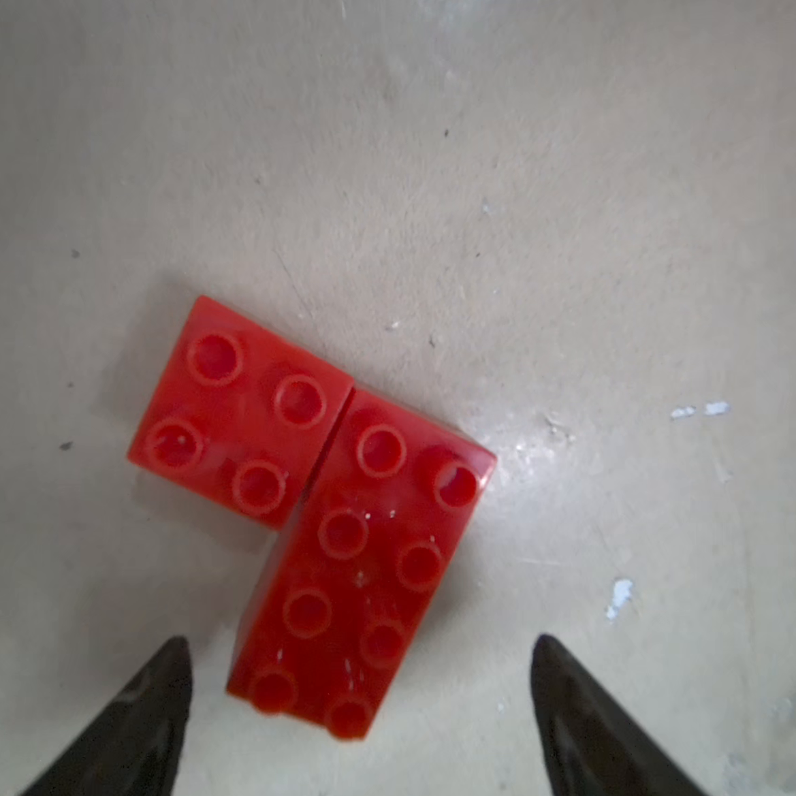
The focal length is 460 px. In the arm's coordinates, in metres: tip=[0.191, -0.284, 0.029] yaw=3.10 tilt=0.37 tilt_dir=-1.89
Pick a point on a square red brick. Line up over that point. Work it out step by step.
Square red brick: at (241, 417)
Where the gripper would land: (355, 658)
Error right in the picture ≈ -0.021 m
Error up in the picture ≈ 0.047 m
Picture right, in the arm's axes = (cos(yaw), sin(yaw)) = (cos(3.10), sin(3.10)) = (-0.999, 0.042)
Picture up, in the arm's axes = (-sin(yaw), cos(yaw)) = (-0.042, -0.999)
Move = error right · picture right + error up · picture up = -0.021 · (-0.999, 0.042) + 0.047 · (-0.042, -0.999) = (0.019, -0.048) m
New position = tip + move = (0.191, -0.284) + (0.019, -0.048) = (0.210, -0.332) m
Length of the move = √(0.019² + (-0.048)²) = 0.052 m
Lined up before moving (within 0.02 m)? 0.052 ≥ 0.02, so no
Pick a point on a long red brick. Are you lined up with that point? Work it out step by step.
Long red brick: at (362, 566)
Where the gripper would land: (355, 658)
Error right in the picture ≈ 0.001 m
Error up in the picture ≈ 0.019 m
Picture right, in the arm's axes = (cos(yaw), sin(yaw)) = (cos(3.10), sin(3.10)) = (-0.999, 0.042)
Picture up, in the arm's axes = (-sin(yaw), cos(yaw)) = (-0.042, -0.999)
Move = error right · picture right + error up · picture up = 0.001 · (-0.999, 0.042) + 0.019 · (-0.042, -0.999) = (-0.002, -0.019) m
New position = tip + move = (0.191, -0.284) + (-0.002, -0.019) = (0.189, -0.303) m
Length of the move = √((-0.002)² + (-0.019)²) = 0.019 m
Lined up (within 0.02 m)? 0.019 < 0.02, so yes
